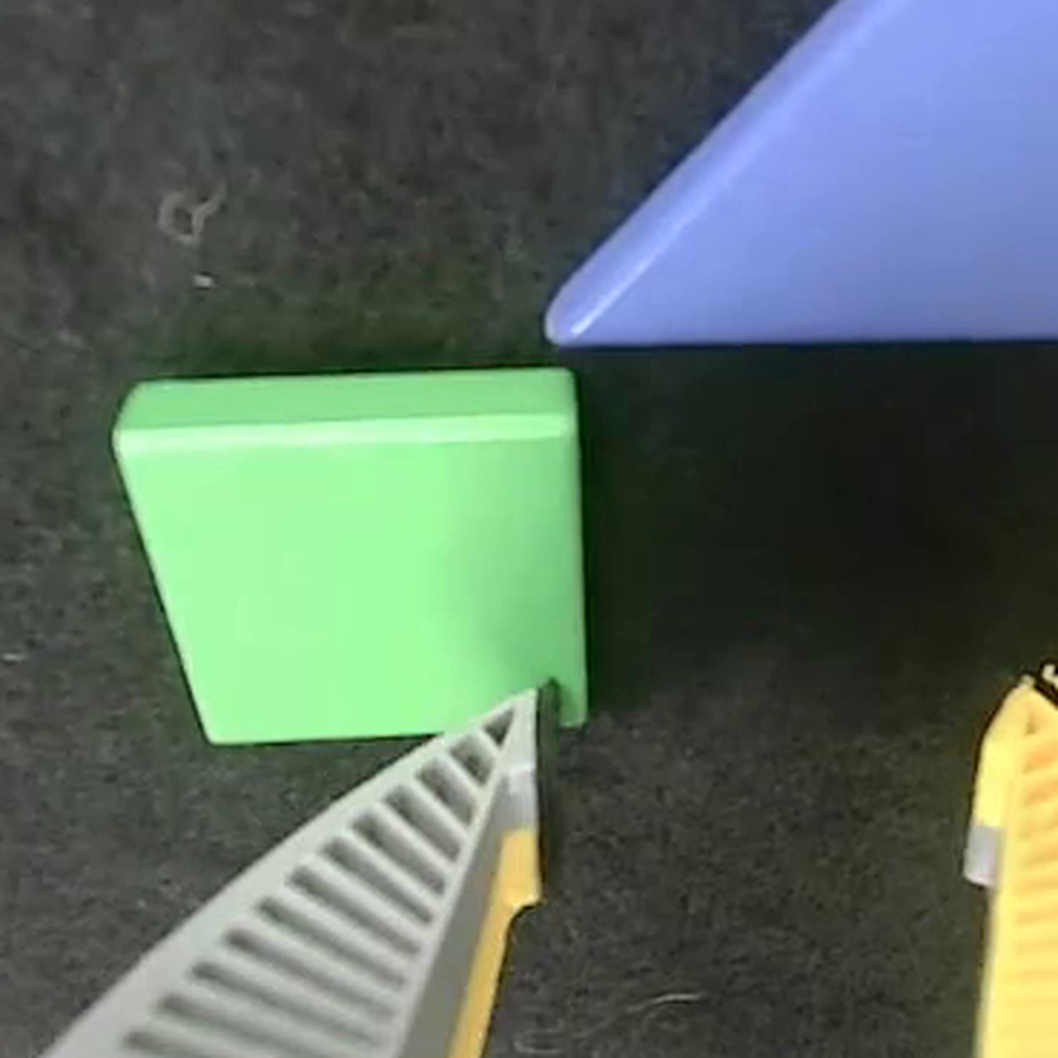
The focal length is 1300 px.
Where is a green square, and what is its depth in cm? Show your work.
Pixel: (351, 554)
Endpoints: (149, 564), (581, 548)
Size in pixels = √((581 − 149)² + (564 − 548)²) = 432 px
Physical size ≈ 3.6 cm
Depth = focal length × physical size / size in pixels = 1300 × 3.6 / 432 = 10.8 cm
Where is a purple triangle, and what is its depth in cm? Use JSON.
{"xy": [996, 136], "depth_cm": 8.8}
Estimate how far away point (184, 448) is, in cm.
10.2
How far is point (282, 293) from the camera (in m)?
0.10
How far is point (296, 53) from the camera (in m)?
0.09
